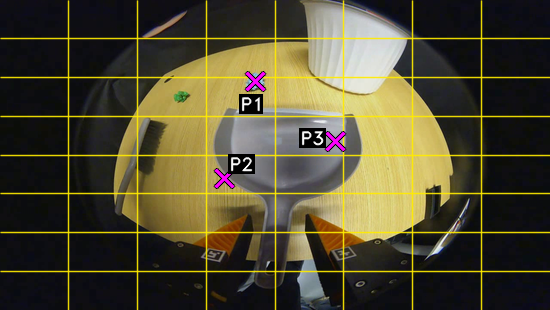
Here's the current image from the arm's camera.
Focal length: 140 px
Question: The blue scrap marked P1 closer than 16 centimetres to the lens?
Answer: no

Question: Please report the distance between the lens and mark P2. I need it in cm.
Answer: 20.7 centimetres

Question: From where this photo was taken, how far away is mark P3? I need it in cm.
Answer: 18.8 centimetres

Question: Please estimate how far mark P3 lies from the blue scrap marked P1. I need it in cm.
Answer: 20.9 centimetres

